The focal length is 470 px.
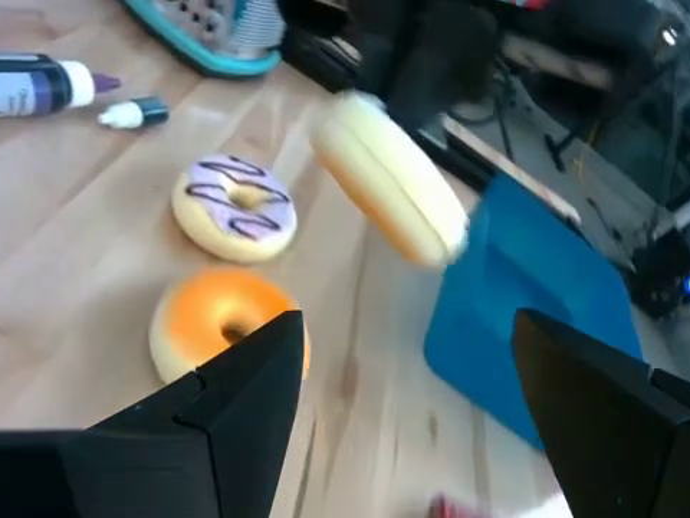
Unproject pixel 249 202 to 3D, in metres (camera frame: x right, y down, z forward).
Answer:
(-0.064, -0.039, 0.323)

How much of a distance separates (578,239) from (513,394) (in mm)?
243

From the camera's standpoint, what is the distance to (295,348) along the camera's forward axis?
94 millimetres

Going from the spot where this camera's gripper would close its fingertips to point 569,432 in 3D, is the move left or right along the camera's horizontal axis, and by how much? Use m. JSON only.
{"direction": "right", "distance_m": 0.022}

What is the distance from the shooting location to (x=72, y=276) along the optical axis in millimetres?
244

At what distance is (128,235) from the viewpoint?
27.7 cm

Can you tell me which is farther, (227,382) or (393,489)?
(393,489)

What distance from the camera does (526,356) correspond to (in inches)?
3.80

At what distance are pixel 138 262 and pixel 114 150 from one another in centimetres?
9.1

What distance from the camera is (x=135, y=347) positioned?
23.9cm

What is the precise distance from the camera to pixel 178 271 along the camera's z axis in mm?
281

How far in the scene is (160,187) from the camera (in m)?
0.314

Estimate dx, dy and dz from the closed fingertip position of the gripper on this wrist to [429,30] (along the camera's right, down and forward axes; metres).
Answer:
(0.018, -0.113, 0.085)

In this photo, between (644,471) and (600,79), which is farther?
(600,79)

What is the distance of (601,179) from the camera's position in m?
4.533

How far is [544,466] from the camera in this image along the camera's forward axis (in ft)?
1.121

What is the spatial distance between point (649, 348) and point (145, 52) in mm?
3133

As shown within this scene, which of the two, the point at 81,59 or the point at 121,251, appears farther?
the point at 81,59

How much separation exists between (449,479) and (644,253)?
355.4 centimetres

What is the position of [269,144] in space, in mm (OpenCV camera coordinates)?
(-65, -100, 414)

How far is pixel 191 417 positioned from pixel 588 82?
211 mm

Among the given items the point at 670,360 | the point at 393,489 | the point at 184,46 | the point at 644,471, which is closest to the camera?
the point at 644,471

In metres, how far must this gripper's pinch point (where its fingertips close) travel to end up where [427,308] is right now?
0.285

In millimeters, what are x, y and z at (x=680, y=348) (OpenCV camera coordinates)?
(2241, 601, 2955)

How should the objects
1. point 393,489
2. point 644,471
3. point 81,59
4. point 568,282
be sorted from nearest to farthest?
point 644,471, point 393,489, point 81,59, point 568,282

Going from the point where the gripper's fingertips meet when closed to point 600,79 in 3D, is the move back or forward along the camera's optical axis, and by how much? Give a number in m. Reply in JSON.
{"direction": "forward", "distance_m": 0.085}

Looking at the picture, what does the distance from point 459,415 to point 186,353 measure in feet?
0.658
